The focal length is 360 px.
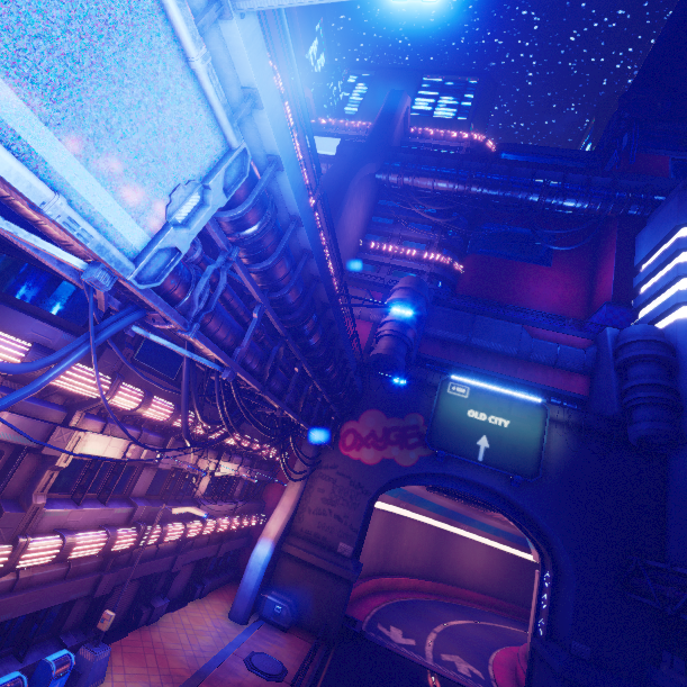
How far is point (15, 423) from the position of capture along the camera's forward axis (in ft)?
30.0

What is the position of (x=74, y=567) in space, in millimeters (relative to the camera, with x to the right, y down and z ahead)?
(-9168, 7612, 12279)

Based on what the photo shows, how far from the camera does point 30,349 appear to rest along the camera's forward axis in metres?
8.94

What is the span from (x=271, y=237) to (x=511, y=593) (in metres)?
65.2

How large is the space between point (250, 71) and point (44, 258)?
5.15m

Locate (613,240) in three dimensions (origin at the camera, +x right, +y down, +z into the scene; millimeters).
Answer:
(28384, -10938, 38041)

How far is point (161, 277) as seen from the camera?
229 inches

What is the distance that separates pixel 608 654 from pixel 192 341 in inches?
1111

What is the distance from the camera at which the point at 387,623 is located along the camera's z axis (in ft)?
98.3

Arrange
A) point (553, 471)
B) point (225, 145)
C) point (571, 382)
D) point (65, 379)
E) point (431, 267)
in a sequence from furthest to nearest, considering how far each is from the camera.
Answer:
point (431, 267), point (571, 382), point (553, 471), point (65, 379), point (225, 145)

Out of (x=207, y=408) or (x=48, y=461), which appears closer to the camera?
(x=48, y=461)

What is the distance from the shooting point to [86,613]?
13.8 meters

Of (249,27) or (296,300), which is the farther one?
(296,300)

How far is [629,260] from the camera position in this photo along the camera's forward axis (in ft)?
119

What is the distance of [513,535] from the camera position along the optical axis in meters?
54.6

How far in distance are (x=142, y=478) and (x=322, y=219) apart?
22677 mm

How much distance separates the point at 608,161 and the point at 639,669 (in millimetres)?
52828

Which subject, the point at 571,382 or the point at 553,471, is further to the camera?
the point at 571,382

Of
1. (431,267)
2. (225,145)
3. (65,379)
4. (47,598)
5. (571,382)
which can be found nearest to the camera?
(225,145)

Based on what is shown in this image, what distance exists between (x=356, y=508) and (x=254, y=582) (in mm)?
7841

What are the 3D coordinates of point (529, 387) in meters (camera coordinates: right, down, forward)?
(15.22, 3.56, 29.78)

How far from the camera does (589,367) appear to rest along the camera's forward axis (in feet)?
93.5

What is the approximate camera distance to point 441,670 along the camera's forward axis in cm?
2457
